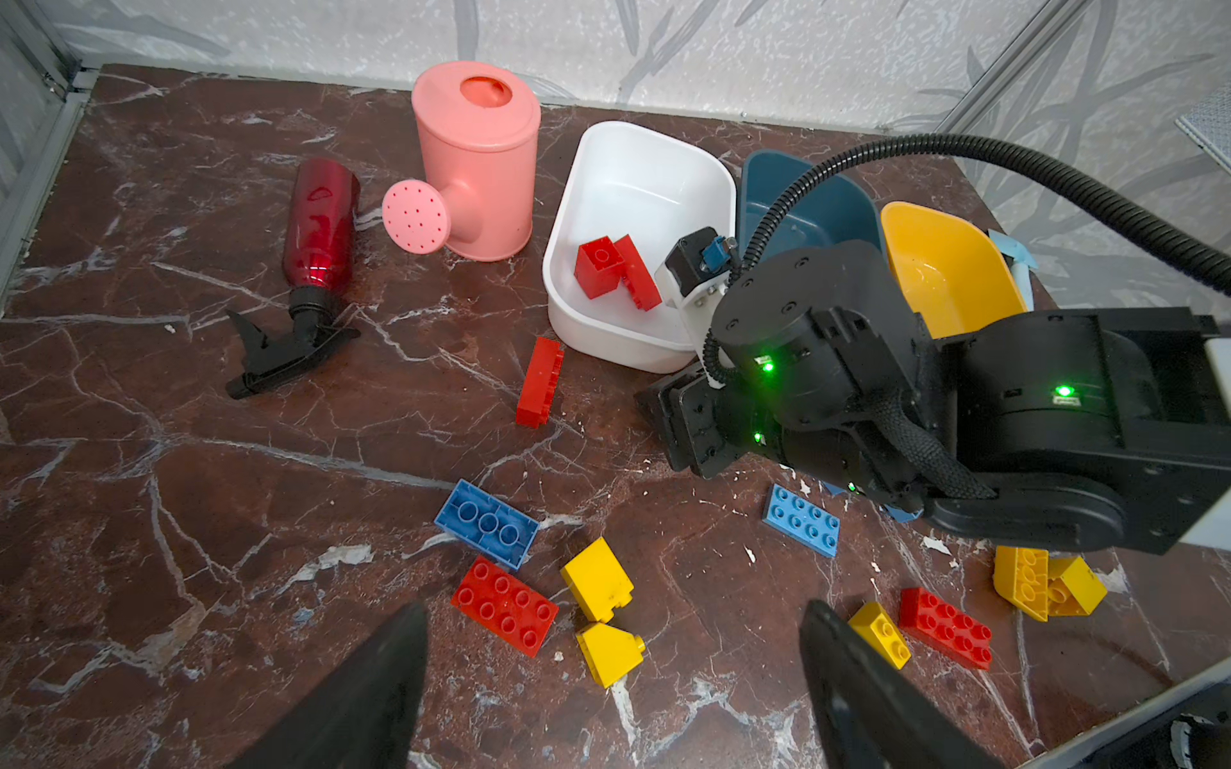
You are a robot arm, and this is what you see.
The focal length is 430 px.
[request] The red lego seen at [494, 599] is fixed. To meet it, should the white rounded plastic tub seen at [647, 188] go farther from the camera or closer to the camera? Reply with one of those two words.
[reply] closer
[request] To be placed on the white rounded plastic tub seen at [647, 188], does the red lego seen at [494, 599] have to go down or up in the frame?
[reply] up
